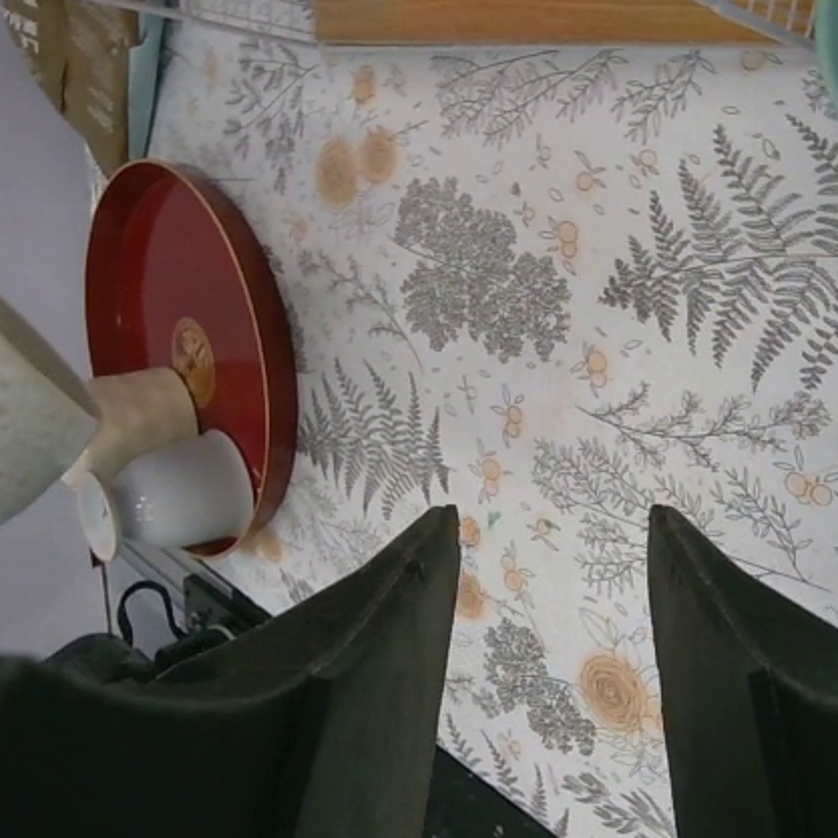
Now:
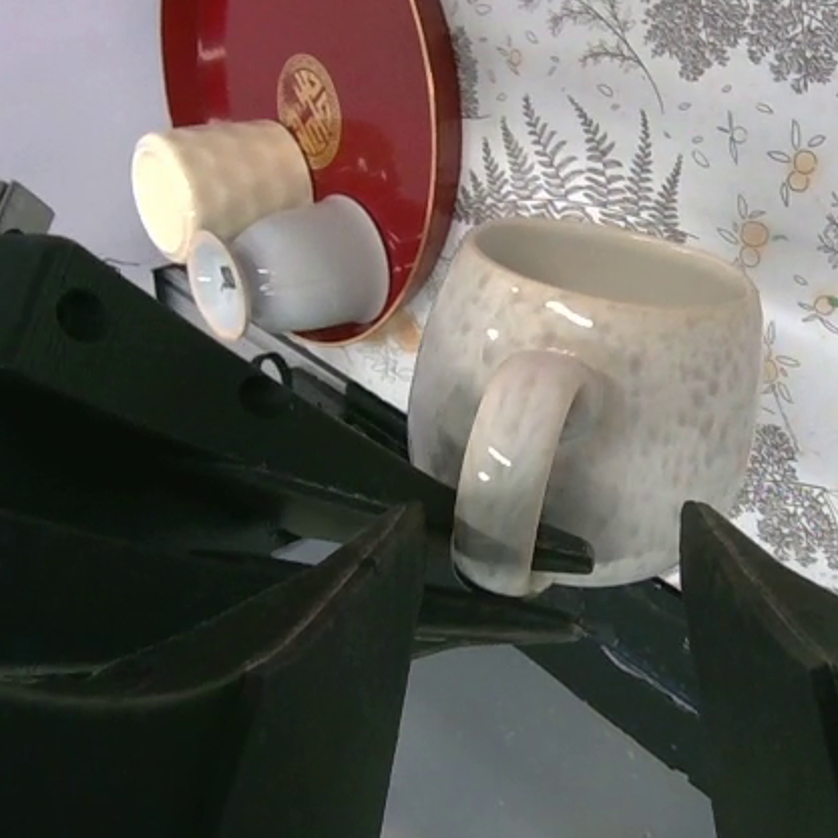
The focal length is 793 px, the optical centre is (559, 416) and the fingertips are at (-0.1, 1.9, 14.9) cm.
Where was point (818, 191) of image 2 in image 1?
[526, 437]
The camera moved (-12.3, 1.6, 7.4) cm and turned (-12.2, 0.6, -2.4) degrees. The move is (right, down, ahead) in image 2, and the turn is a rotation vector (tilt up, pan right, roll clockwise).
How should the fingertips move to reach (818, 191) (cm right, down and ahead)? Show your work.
In image 1: (526, 437)
Lens distortion: small
With the camera's turn undone = (526, 437) rotated by (12.2, -0.6, 2.4) degrees = (520, 265)
Disparity in x = 520 - 818 = -298 px
Pixels from centre = 520 - 559 = -39 px
Depth = (focal length * move right - pixels from centre * move ahead) / disparity = (793 * (-12.3) - (-39) * 7.4) / (-298) = (-9753.9 - (-288.6)) / (-298) = -9465.3 / (-298) = 31.8 cm
Right of the camera ~ 10.5 cm
Down from the camera ~ -9.1 cm
Offset = (right, down, depth) - fingertips = (10.5, -9.1, 31.8) - (-0.1, 1.9, 14.9) = (10.6, -11.0, 16.9) cm
Between the fingers? no
